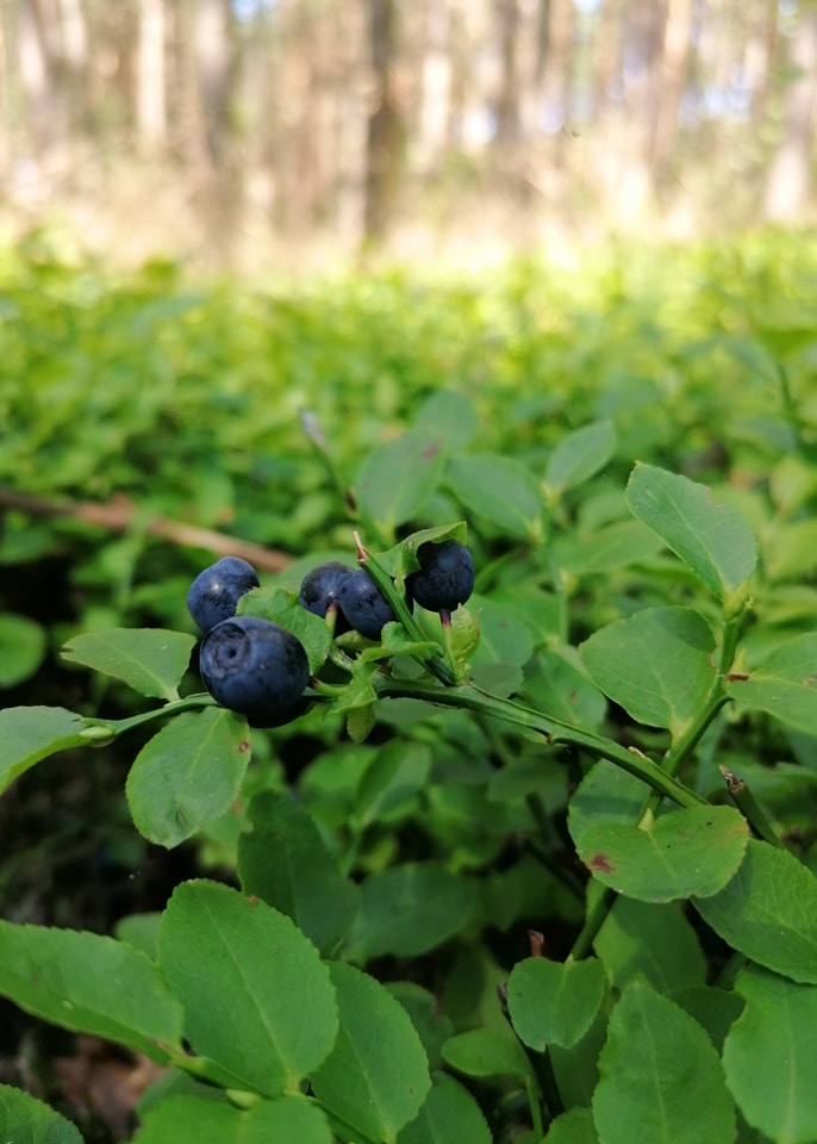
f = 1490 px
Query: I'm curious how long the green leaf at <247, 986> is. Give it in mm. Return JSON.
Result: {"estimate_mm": 16}
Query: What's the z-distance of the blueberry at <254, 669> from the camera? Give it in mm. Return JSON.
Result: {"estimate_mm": 103}
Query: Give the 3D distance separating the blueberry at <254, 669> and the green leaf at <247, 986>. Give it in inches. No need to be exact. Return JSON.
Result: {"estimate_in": 1}
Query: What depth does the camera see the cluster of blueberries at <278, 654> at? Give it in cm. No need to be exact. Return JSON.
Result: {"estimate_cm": 10}
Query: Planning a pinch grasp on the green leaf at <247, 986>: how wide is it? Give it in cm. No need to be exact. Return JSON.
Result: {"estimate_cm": 1}
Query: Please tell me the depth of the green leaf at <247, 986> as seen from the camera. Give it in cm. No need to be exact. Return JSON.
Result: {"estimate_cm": 11}
